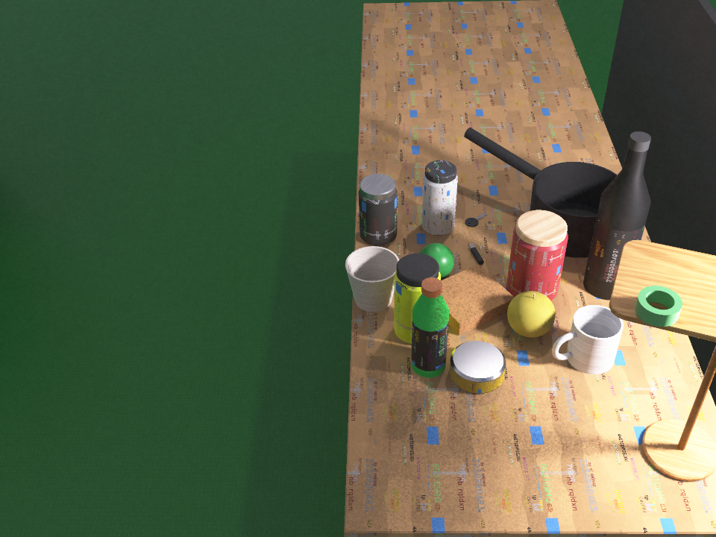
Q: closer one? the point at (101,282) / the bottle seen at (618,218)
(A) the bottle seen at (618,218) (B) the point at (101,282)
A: A
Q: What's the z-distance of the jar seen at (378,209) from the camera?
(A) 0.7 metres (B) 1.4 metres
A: B
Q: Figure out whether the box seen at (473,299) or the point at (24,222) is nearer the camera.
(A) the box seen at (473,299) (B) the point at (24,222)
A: A
